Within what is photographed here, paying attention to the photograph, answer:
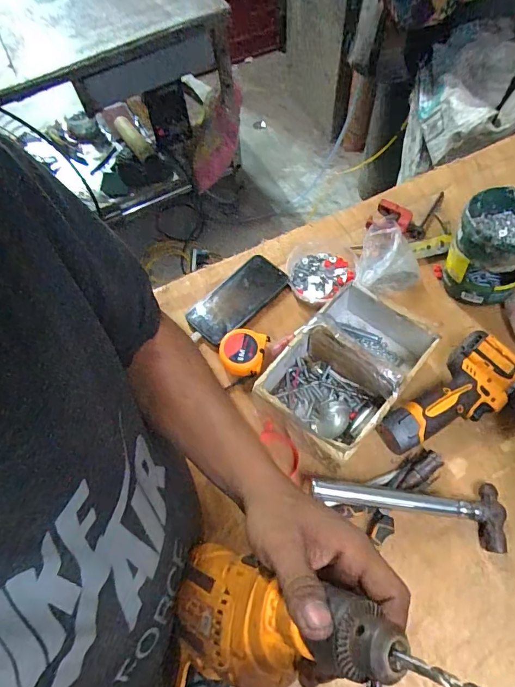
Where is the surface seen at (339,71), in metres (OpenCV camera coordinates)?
(0.286, -0.946, 1.469)

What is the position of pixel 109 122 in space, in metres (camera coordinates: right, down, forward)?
(-0.533, -0.795, 1.521)

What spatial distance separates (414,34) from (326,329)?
991mm

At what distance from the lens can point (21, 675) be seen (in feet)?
0.726

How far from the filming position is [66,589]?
0.252 metres

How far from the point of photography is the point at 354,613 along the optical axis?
0.240 meters

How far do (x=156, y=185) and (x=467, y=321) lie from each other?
126.3cm

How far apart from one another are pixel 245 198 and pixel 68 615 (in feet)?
5.213

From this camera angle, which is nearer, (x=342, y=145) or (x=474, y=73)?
(x=474, y=73)

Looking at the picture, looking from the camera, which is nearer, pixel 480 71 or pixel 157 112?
pixel 480 71

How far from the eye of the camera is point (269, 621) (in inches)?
10.87

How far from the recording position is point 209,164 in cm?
150.3

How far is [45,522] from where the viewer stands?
239 millimetres

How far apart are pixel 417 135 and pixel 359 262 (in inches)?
25.37

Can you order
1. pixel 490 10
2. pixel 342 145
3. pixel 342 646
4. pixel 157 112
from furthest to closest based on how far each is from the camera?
pixel 342 145, pixel 157 112, pixel 490 10, pixel 342 646

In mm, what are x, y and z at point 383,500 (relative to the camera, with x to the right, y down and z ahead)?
(150, 187, 505)

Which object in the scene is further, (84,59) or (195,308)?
(84,59)

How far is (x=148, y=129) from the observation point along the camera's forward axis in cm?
152.7

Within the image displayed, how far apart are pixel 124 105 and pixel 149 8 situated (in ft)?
1.534

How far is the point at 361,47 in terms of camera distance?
4.180 feet

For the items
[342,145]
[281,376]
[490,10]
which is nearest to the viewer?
[281,376]

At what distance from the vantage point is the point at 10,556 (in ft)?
0.723

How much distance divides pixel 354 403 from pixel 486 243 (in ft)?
0.875
